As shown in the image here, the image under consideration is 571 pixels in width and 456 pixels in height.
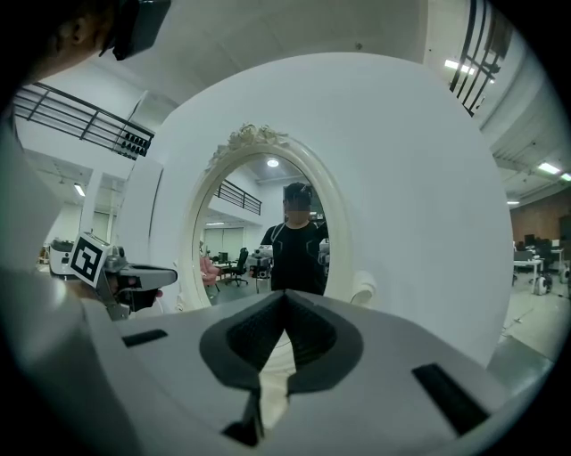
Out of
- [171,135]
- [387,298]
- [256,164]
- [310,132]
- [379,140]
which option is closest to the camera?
[387,298]

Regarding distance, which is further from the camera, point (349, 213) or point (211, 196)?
point (211, 196)

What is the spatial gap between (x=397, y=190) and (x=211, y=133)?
762 mm

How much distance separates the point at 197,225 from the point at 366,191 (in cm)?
52.8

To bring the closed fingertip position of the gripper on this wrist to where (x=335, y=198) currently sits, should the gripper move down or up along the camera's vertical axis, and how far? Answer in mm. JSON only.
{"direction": "up", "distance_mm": 106}

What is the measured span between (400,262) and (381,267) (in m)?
0.039

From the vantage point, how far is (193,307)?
0.355 m

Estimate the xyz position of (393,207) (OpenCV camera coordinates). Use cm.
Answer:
(21.2, -3.4, 21.9)

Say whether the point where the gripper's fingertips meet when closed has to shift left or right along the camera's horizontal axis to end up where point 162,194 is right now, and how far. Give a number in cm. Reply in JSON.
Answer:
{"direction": "left", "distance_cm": 82.8}

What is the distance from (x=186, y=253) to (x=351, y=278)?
50.8 cm

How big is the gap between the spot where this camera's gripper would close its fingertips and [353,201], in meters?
0.222

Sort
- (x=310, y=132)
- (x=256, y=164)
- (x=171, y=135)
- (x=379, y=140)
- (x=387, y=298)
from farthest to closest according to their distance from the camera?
(x=171, y=135) > (x=256, y=164) > (x=310, y=132) > (x=379, y=140) > (x=387, y=298)

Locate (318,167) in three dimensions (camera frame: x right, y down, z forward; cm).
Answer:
(7.1, -12.3, 26.9)

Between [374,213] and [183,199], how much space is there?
2.377 ft

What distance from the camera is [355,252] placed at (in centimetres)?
23.0

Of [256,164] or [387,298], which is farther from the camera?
[256,164]

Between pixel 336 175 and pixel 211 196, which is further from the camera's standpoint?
pixel 211 196

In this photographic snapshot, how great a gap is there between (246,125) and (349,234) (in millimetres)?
413

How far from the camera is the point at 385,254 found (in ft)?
0.695

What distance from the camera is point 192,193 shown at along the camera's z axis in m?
0.426

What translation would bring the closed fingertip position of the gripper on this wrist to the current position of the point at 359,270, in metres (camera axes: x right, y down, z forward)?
(0.145, 0.029, 0.115)

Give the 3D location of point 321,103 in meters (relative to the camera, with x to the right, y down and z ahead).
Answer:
(0.109, -0.361, 0.309)

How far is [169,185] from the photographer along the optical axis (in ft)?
2.226

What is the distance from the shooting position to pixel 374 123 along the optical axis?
9.91 inches

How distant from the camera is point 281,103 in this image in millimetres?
365

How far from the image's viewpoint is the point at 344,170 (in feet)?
0.853

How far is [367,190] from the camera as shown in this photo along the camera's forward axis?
0.787ft
